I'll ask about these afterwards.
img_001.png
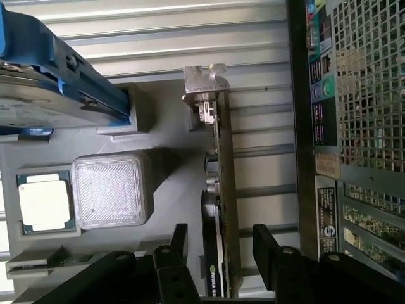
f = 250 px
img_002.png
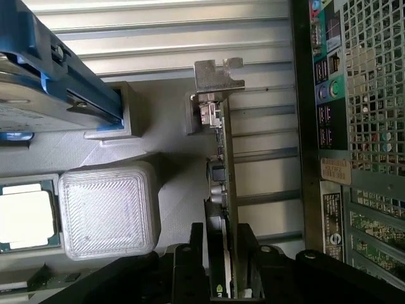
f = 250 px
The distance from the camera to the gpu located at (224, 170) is 14.3 cm.
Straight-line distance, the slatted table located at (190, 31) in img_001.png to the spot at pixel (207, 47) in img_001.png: 2.2 cm.
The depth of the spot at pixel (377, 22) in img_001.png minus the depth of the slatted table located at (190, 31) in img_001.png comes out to -9.6 cm.
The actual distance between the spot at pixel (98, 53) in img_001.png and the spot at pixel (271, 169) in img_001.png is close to 19.9 cm.
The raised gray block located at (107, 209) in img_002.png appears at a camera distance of 7.3 cm.
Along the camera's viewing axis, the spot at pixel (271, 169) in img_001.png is 24.1 cm out.
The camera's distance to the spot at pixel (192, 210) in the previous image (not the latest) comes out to 23.5 cm.
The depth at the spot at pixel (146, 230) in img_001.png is 23.5 cm.
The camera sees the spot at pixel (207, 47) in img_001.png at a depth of 23.5 cm.
